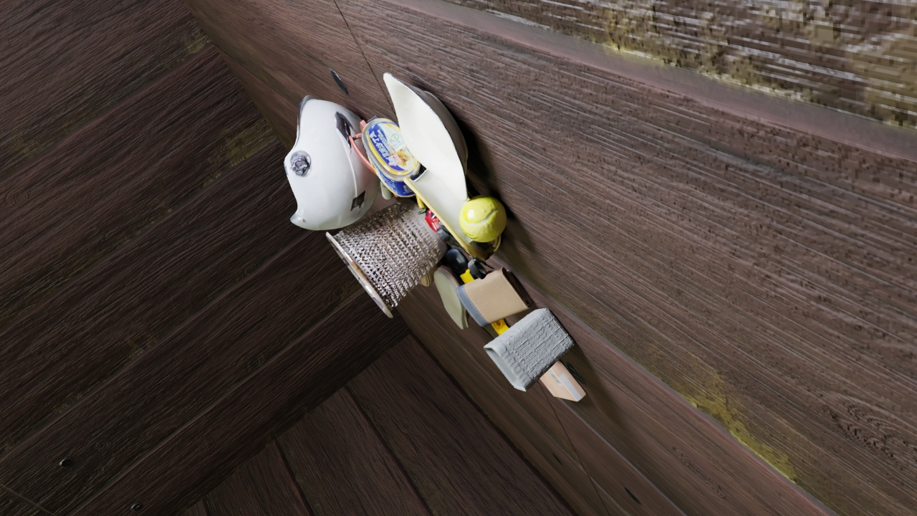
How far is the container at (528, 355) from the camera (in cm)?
108.1
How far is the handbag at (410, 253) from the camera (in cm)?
157.0
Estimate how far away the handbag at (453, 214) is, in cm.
103.9
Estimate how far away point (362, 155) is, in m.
1.148
